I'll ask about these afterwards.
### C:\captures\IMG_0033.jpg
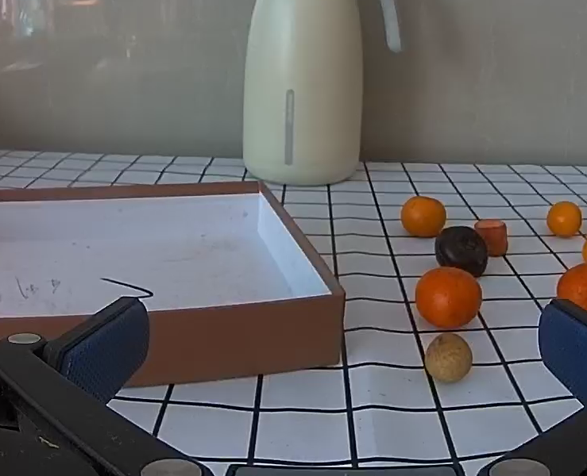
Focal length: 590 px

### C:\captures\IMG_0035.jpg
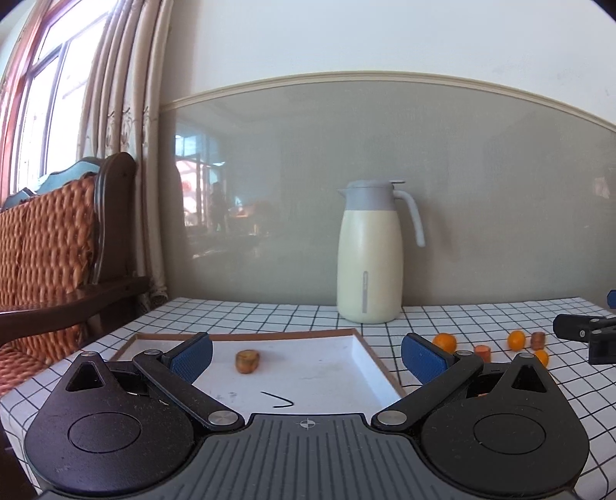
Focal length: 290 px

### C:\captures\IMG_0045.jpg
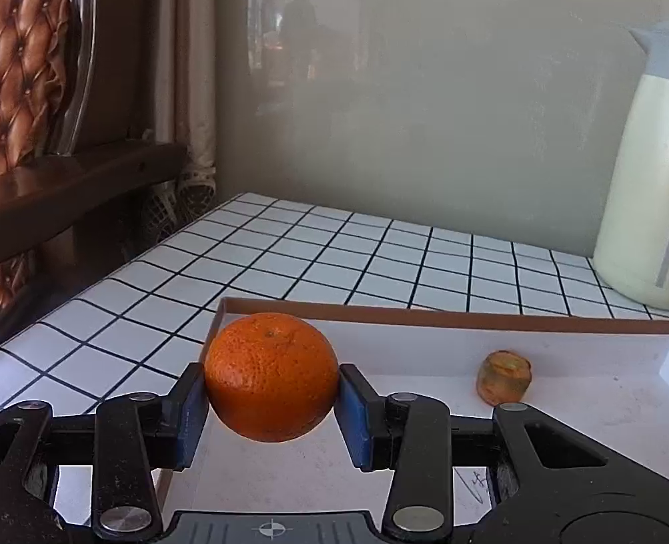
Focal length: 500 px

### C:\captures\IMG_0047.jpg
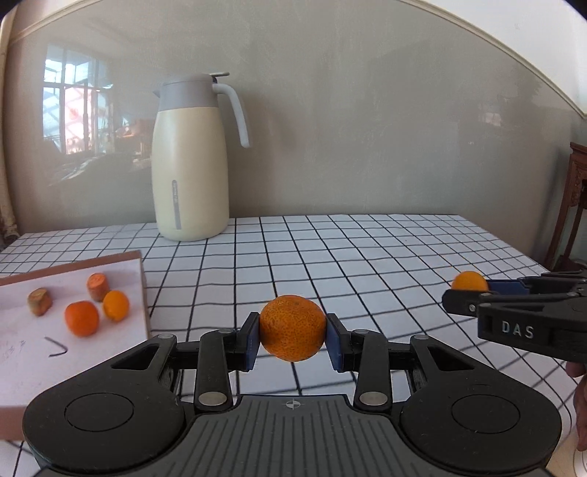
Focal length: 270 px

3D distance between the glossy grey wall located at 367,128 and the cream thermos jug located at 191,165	37.3 cm
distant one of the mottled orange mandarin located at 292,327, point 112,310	point 112,310
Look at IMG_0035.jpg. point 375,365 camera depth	31.4 cm
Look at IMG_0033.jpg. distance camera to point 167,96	75.3 cm
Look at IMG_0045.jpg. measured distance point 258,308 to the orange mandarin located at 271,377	15.8 cm
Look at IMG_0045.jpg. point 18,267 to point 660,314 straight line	66.5 cm
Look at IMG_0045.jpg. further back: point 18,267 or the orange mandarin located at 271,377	point 18,267
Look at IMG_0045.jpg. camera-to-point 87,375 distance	27.2 cm
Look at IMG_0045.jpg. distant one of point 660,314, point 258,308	point 660,314
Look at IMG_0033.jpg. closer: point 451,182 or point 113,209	point 113,209
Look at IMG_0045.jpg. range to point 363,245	50.0 cm
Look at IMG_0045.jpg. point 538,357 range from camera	30.4 cm
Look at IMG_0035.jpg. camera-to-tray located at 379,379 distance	30.1 cm
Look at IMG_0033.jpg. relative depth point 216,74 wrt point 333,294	42.3 cm
